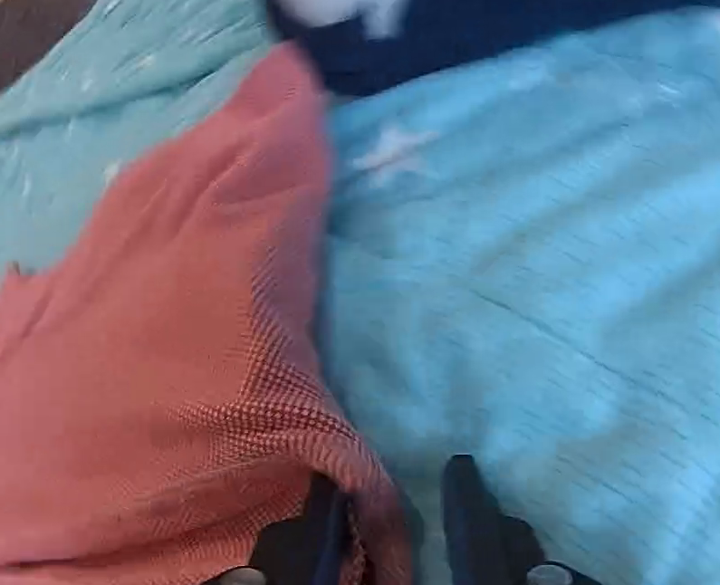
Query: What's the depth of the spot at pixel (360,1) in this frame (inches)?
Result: 6.3 inches
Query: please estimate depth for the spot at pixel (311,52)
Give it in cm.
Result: 17.8 centimetres
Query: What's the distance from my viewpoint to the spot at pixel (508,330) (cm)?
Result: 12.2 centimetres
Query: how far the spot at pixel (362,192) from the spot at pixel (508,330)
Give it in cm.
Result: 7.3 centimetres
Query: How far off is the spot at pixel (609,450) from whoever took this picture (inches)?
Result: 3.7 inches
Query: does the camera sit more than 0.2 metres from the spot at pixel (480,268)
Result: no
